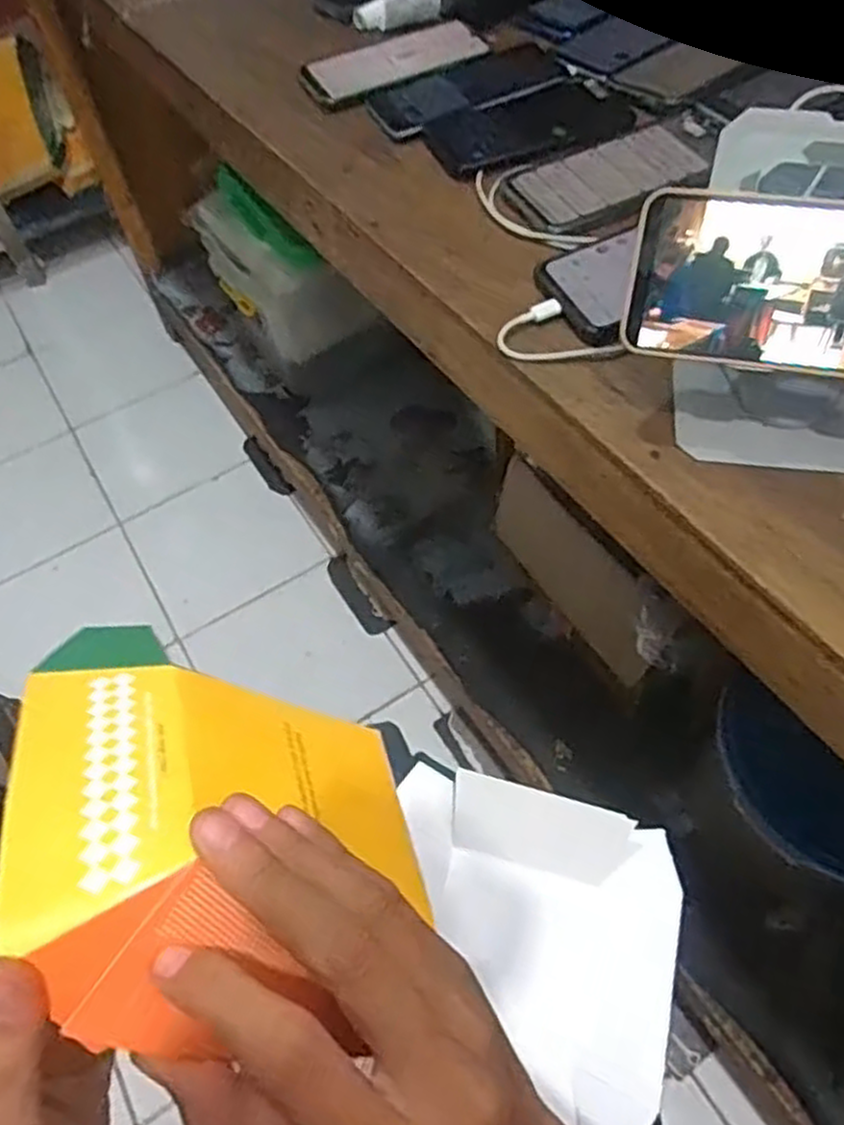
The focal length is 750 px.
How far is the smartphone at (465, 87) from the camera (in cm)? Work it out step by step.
Edges: (376, 122), (552, 56)
Physical size across the line of sight ≈ 16.1 cm
Apparent size = √((552 − 376)² + (122 − 56)²) = 188 px
Depth = focal length × physical size / apparent size = 750 × 16.1 / 188 = 64.2 cm
